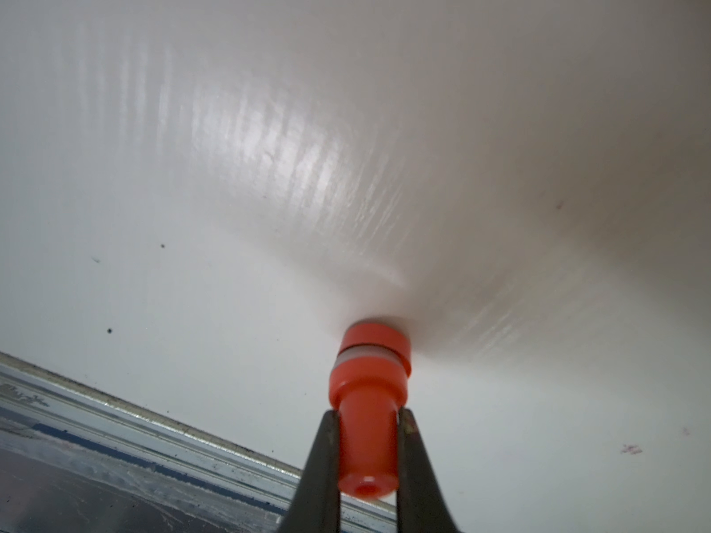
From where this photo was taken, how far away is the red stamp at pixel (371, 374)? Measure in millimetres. 93 mm from the camera.
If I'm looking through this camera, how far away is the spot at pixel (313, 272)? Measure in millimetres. Close to 97 mm.
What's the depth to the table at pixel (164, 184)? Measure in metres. 0.09 m, roughly.
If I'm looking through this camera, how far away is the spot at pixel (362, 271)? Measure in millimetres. Its depth is about 94 mm.
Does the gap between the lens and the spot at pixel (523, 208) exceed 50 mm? Yes
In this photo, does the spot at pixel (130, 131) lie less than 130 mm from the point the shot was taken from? Yes
